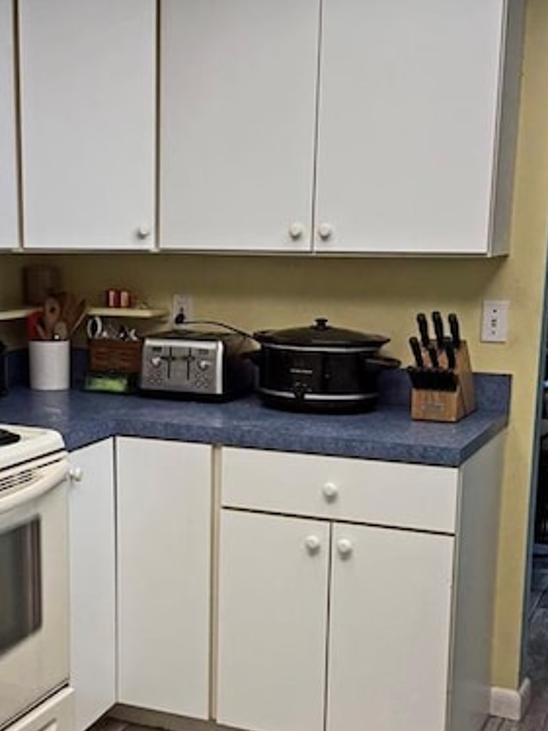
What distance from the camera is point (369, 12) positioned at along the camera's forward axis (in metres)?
3.07

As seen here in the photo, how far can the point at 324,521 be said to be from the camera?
2904mm

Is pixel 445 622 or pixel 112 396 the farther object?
pixel 112 396

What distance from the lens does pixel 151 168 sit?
331 cm

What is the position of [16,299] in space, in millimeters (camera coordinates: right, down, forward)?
(-830, -211, 3677)

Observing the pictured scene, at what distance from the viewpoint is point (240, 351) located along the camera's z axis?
135 inches

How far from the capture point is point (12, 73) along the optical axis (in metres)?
3.14

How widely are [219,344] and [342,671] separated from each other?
38.3 inches

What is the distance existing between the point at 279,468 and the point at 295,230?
68 centimetres

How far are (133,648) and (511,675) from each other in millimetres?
1134

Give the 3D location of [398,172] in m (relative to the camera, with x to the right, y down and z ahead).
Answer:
(0.32, -0.50, 3.08)

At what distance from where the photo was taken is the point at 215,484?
3.01 metres

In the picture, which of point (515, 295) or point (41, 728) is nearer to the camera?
point (41, 728)

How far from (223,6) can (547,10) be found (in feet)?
2.84

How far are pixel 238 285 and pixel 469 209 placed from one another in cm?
86

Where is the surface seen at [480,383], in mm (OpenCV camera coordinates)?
(582, 55, 3320)

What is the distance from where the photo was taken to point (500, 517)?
3.34 m

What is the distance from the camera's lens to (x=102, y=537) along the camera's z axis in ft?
9.89

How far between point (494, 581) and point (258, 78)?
5.13 ft

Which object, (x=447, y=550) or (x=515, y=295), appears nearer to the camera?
(x=447, y=550)

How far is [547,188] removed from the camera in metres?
3.25
